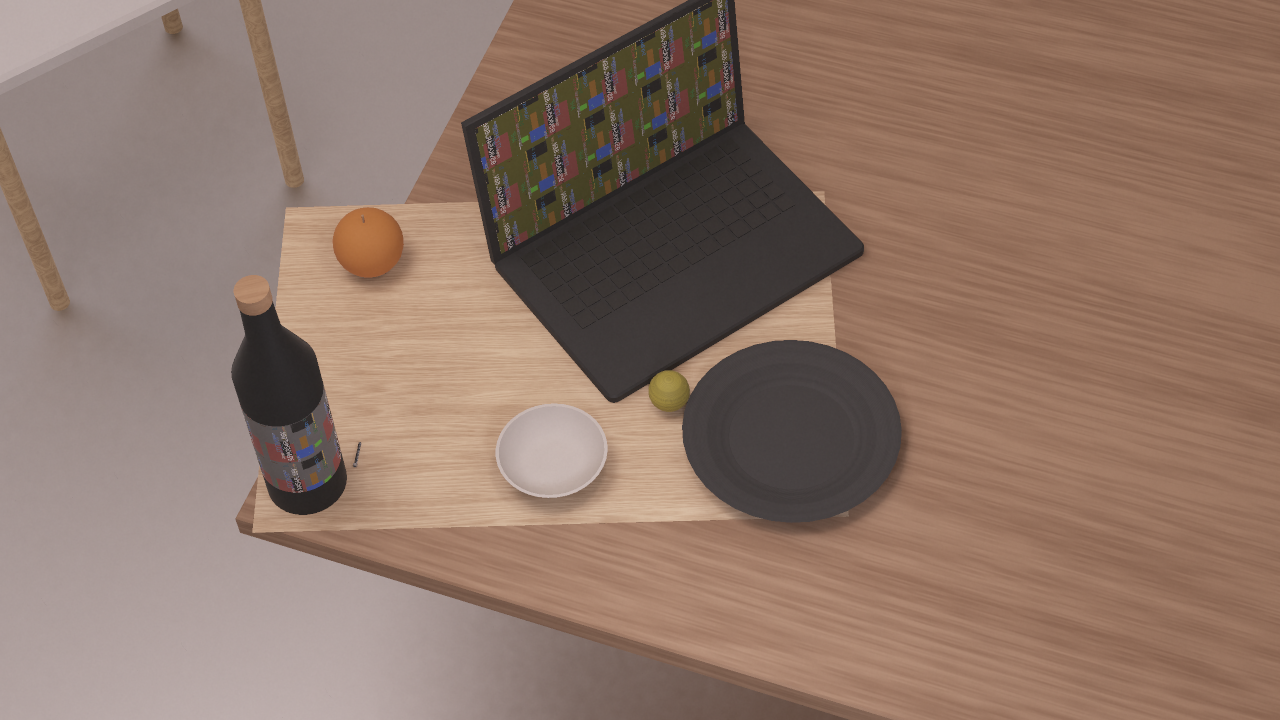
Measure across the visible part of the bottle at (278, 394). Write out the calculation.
Physical span ~ 7.4 cm
Endpoints: (241, 406), (322, 381)
Apparent span = sqrt((322 - 241)**2 + (406 - 381)**2) = 85 px
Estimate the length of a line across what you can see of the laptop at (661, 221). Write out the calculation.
Physical span ~ 30.4 cm
Endpoints: (575, 61), (724, 337)
Apparent span = sqrt((724 - 575)**2 + (337 - 61)**2) = 314 px
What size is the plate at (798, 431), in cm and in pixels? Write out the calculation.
Physical span ~ 20.7 cm
Endpoints: (682, 431), (901, 431)
Apparent span = 901 - 682 = 219 px
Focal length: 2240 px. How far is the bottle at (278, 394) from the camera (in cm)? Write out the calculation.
Distance = focal length * physical span / apparent span = 2240 * 7.4 / 85 = 195.0 cm
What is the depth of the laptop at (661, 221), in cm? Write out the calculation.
Distance = focal length * physical span / apparent span = 2240 * 30.4 / 314 = 216.9 cm
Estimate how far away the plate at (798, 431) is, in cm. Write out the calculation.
Distance = focal length * physical span / apparent span = 2240 * 20.7 / 219 = 211.7 cm
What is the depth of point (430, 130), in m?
3.324
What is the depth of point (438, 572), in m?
2.064
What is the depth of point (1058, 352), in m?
2.183
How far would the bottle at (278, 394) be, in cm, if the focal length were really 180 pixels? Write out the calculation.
Distance = focal length * physical span / apparent span = 180 * 7.4 / 85 = 15.7 cm
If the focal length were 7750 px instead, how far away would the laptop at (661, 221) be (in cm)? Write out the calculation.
Distance = focal length * physical span / apparent span = 7750 * 30.4 / 314 = 750.3 cm
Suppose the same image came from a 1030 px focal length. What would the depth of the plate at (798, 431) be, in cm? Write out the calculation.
Distance = focal length * physical span / apparent span = 1030 * 20.7 / 219 = 97.4 cm
